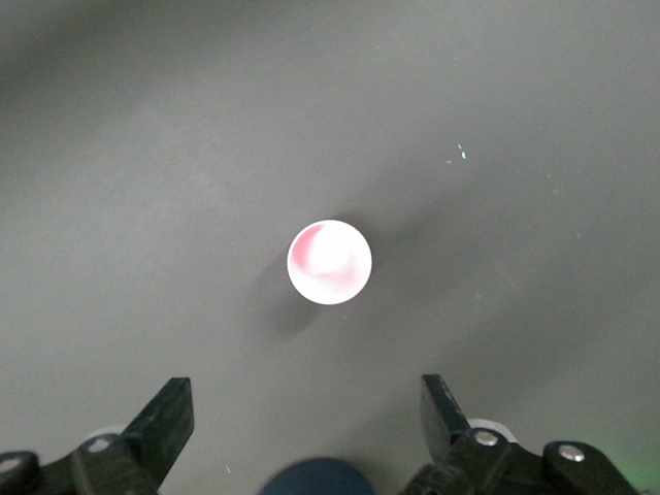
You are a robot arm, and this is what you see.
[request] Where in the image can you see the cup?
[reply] [329, 263]
